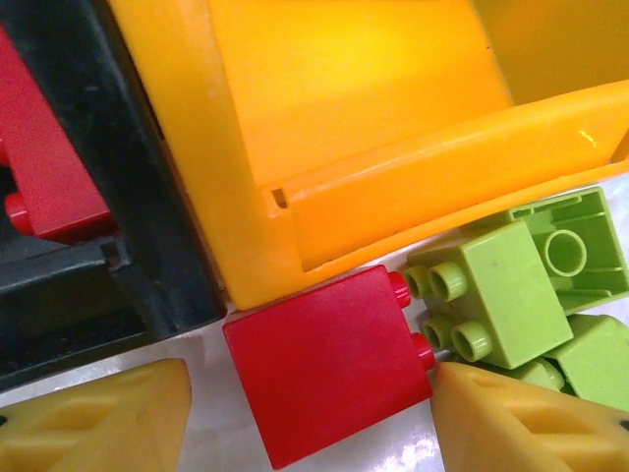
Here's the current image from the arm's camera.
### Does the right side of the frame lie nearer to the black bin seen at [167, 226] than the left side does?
no

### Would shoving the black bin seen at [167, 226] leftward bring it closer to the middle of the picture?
no

